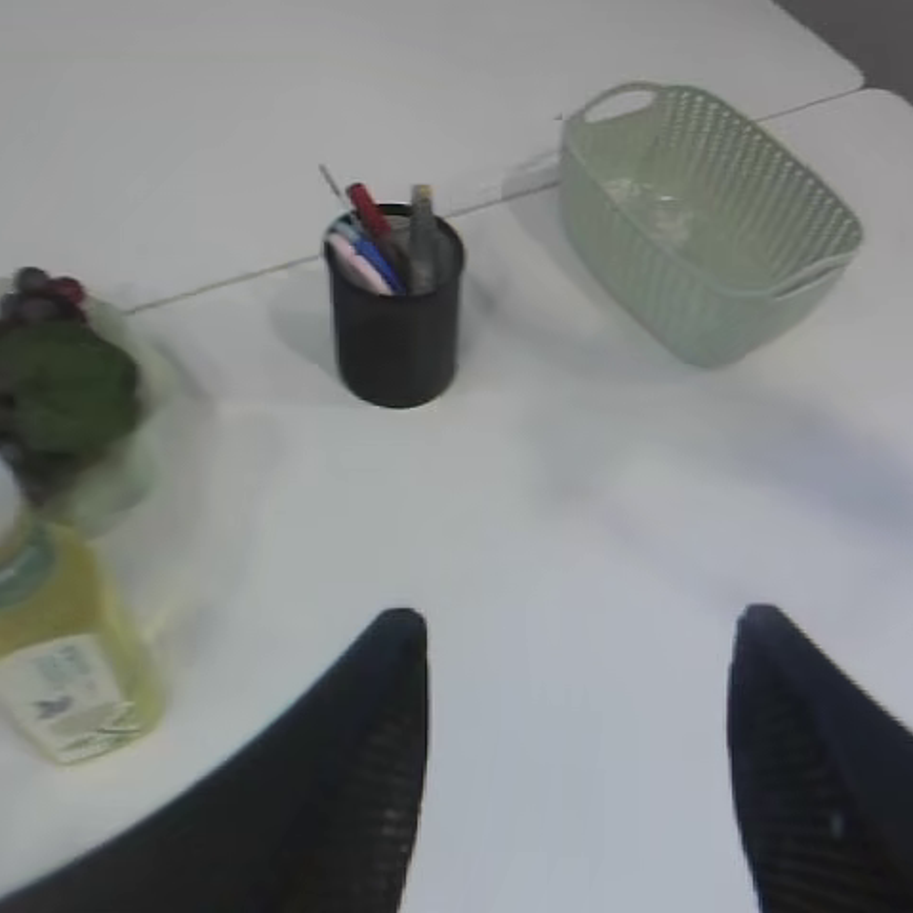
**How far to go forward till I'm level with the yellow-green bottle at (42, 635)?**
20.9 cm.

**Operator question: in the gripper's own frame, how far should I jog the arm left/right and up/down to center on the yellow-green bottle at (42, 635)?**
Left: 20.4 cm, down: 13.5 cm.

